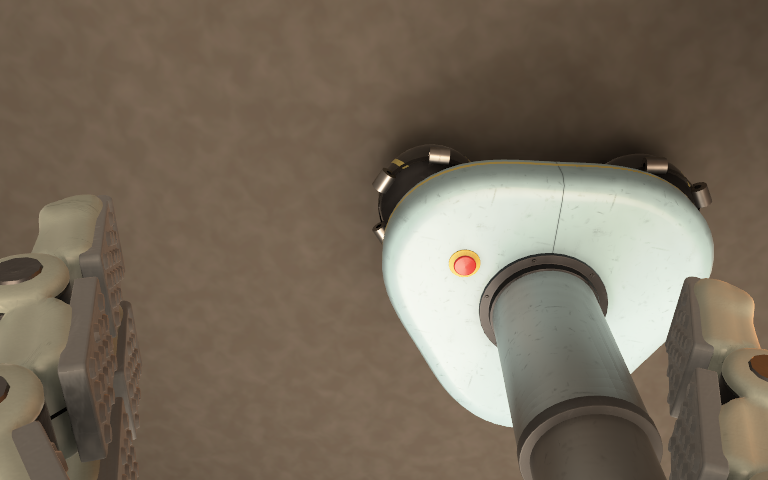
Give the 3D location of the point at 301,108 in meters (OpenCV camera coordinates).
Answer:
(-0.144, -0.230, 1.155)

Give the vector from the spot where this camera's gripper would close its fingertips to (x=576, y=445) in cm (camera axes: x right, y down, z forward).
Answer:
(20.0, 20.5, 55.6)

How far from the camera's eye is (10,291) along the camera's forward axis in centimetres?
10.2

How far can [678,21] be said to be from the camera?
3.501 ft

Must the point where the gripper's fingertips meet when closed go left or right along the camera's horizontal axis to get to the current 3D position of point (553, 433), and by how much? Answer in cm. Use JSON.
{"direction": "right", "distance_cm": 18.4}

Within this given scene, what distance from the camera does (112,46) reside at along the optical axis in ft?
3.65

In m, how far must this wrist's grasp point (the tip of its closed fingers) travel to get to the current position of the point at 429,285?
0.88

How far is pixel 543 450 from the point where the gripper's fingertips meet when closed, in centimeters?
65.0

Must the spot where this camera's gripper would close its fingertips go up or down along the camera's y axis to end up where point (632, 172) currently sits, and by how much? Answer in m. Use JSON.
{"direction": "up", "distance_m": 0.112}

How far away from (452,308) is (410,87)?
1.265ft

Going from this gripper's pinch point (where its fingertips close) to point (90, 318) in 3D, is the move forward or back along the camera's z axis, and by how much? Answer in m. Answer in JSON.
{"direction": "back", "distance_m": 0.047}

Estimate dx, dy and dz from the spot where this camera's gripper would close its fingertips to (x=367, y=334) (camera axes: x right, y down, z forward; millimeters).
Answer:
(-38, 186, 1242)

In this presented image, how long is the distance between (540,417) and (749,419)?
0.68m

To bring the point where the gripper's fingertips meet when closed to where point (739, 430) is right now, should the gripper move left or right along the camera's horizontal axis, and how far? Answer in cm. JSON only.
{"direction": "right", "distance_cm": 5.0}

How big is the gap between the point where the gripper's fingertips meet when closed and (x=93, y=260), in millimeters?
63

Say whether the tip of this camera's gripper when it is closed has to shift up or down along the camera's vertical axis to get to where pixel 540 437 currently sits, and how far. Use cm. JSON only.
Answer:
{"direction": "down", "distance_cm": 21.1}

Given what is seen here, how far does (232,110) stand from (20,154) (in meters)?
0.41

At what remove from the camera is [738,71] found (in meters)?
1.10

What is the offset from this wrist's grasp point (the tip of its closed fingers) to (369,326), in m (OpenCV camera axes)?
(-0.034, 0.167, 1.232)

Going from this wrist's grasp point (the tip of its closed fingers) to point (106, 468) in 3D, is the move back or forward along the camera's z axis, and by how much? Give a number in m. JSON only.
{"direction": "back", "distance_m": 0.039}
